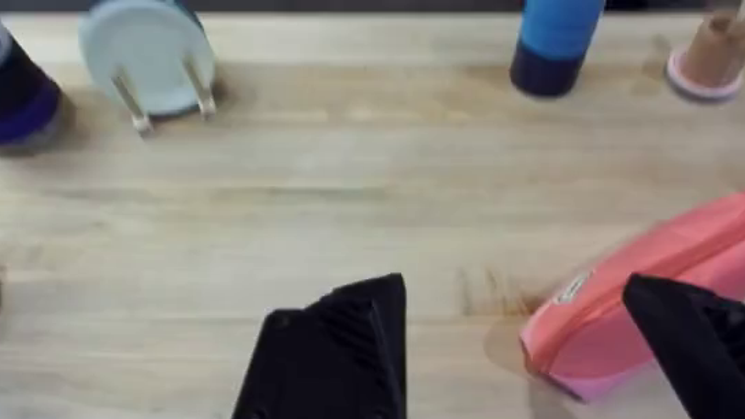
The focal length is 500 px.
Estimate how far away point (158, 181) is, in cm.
49.6
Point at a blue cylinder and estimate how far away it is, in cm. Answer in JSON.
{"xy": [560, 21], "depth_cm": 47.3}
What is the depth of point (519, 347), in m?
0.41
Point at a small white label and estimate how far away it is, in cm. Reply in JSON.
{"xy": [566, 295], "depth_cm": 39.0}
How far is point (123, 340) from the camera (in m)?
0.42
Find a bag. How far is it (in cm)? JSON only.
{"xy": [715, 248], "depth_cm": 36.2}
